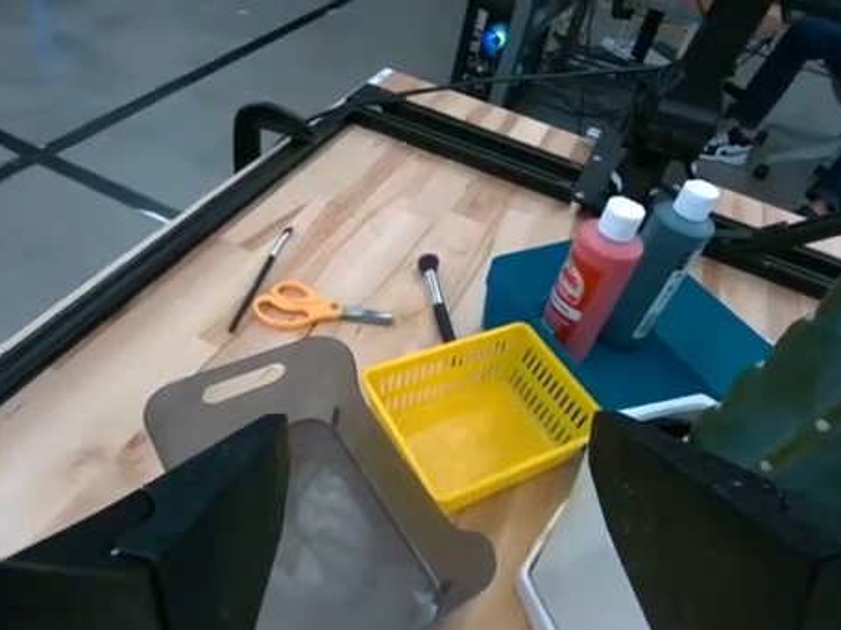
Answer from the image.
If the pink bottle seen at (607, 242) swapped spots with whatever lies at the centre of the frame, would the centre item head right or left?
Right

For someone facing the lens head-on, which arm, left or right, could reach the pink bottle seen at (607, 242) without crossing their body?
Left

